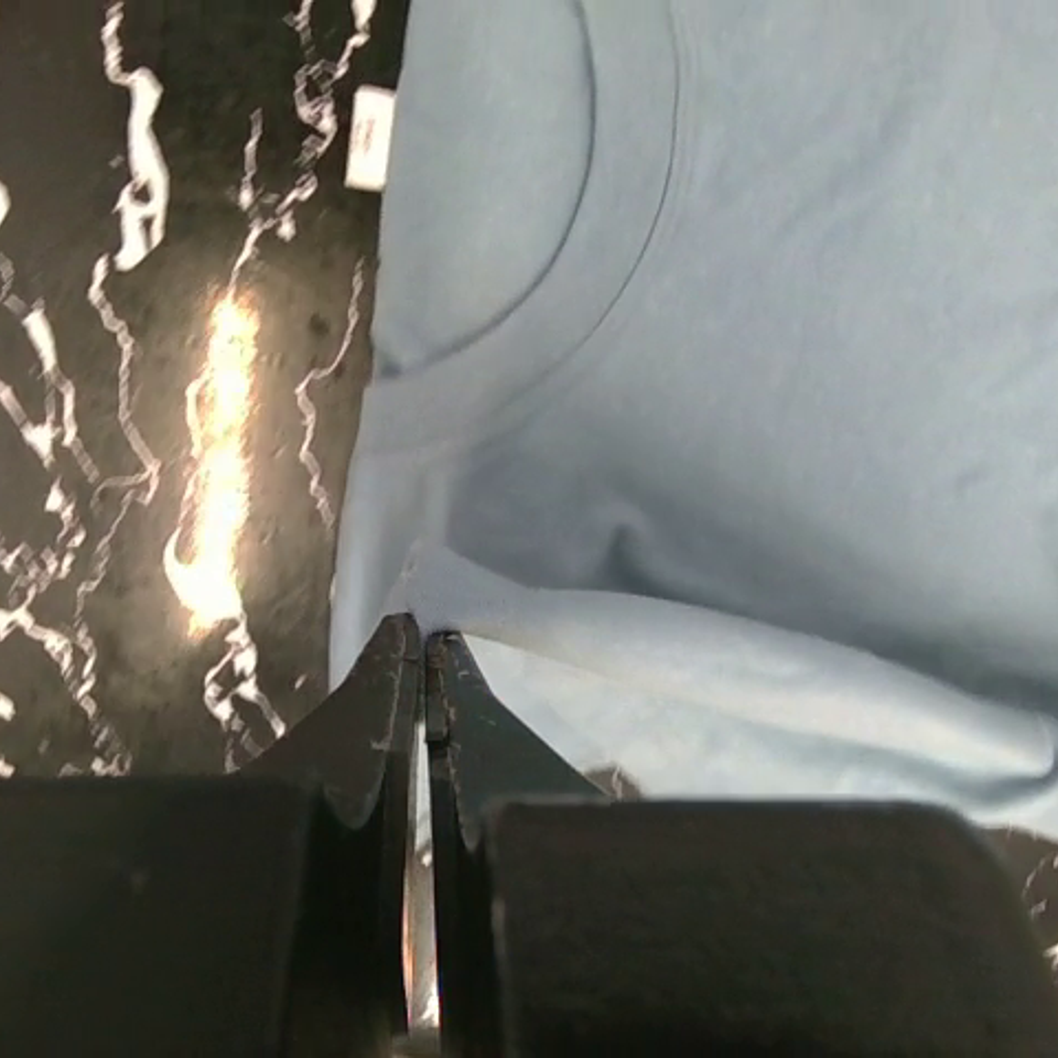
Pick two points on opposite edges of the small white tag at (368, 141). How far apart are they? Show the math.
True span ≈ 2.7 cm
Opposite edges: (363, 190), (375, 87)
Span in the image = √((375 − 363)² + (190 − 87)²) = 104 px
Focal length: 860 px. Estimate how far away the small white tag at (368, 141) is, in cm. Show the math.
Distance = focal length × true span / span in the image = 860 × 2.7 / 104 = 22.3 cm
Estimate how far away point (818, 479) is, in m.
0.27
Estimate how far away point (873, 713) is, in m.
0.27
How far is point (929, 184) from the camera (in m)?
0.24
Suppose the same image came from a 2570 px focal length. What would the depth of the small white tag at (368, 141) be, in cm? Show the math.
Distance = focal length × true span / span in the image = 2570 × 2.7 / 104 = 66.7 cm
